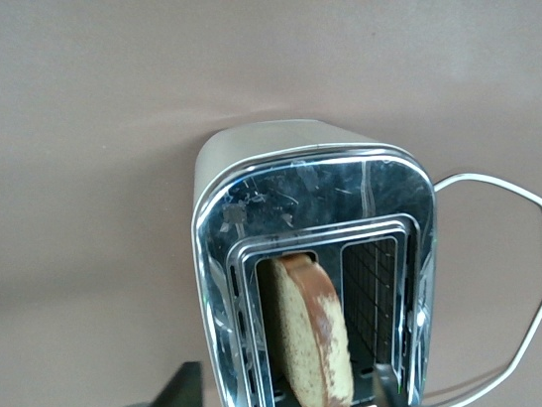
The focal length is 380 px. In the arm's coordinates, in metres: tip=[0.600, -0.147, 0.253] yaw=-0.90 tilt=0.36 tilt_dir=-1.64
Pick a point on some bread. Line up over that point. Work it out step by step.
Bread: pixel (312, 339)
Where the gripper would land: (264, 297)
Gap right in the image ≈ 0.022 m
Gap up in the image ≈ -0.015 m
Image right, in the arm's axes = (cos(yaw), sin(yaw)) = (cos(-0.90), sin(-0.90)) = (0.622, -0.783)
Image up, in the arm's axes = (-sin(yaw), cos(yaw)) = (0.783, 0.622)
Move = gap right · image right + gap up · image up = 0.022 · (0.622, -0.783) + (-0.015) · (0.783, 0.622) = (0.002, -0.027) m
Target = tip + move = (0.600, -0.147) + (0.002, -0.027) = (0.602, -0.174) m
Length of the move = √(0.002² + (-0.027)²) = 0.027 m
Lined up already (within 0.02 m)? 0.027 ≥ 0.02, so no
